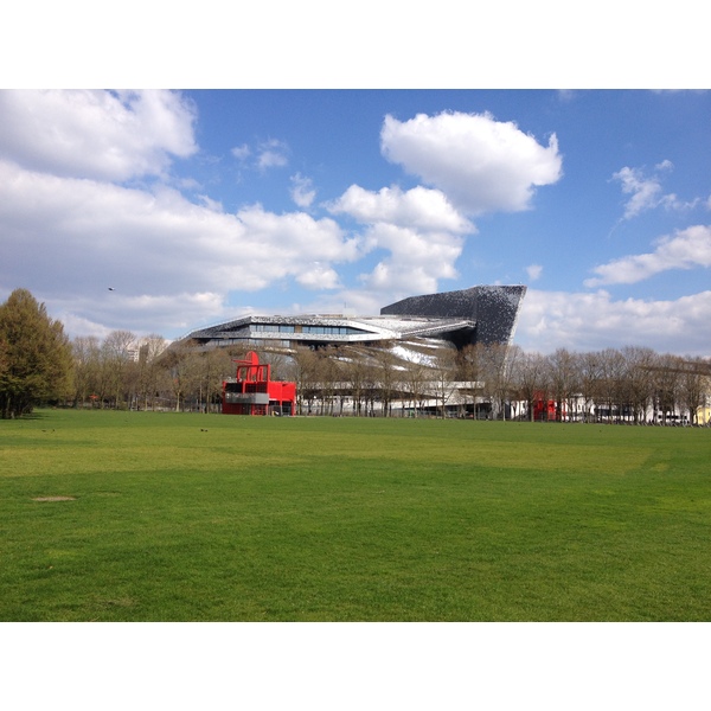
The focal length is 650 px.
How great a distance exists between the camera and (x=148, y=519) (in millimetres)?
9477

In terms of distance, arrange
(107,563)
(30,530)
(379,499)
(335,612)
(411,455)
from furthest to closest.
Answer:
(411,455) → (379,499) → (30,530) → (107,563) → (335,612)

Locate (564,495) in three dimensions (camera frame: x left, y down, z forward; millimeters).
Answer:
(-4089, 2745, 12734)

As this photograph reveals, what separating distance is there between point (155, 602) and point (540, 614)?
130 inches

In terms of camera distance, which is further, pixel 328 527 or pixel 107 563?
pixel 328 527

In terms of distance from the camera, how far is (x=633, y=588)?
6.31m

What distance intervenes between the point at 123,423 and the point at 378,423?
75.4 ft

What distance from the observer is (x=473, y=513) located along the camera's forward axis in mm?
10438

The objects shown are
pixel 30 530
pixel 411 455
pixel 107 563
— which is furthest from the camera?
pixel 411 455

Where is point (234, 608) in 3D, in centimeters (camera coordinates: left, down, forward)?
(103, 215, 554)

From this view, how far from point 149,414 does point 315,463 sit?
5569 centimetres

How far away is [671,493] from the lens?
1334cm

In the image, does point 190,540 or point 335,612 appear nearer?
point 335,612

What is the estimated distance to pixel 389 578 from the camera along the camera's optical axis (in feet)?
21.4

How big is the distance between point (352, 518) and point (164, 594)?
14.0 ft

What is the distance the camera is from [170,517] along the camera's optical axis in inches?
383

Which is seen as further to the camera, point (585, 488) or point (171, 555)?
point (585, 488)

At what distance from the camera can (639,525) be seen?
9633mm

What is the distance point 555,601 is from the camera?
19.2 ft

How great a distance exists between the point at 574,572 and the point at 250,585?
3366mm

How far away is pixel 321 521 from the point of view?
947 centimetres

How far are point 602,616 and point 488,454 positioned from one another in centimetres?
1801

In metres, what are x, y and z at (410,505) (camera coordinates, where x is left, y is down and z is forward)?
(-0.95, 2.58, 11.20)
